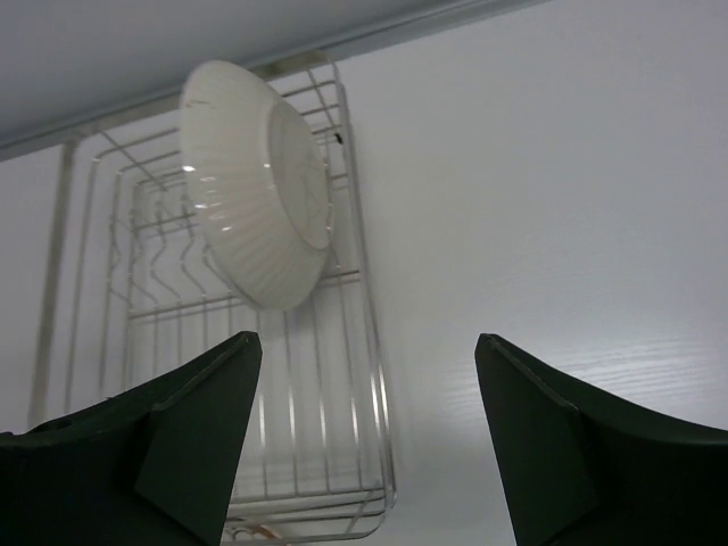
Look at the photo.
* **distance from camera to the surface at (269, 178):** 31.5cm
* **the surface at (165, 167) camera depth:** 56.8cm
* **the surface at (689, 255) or the surface at (218, 92) farther away:** the surface at (689, 255)
* **nearest to cam (the surface at (471, 390)|the surface at (447, 135)):** the surface at (471, 390)
* **the surface at (423, 188) distance from lens:** 46.4cm
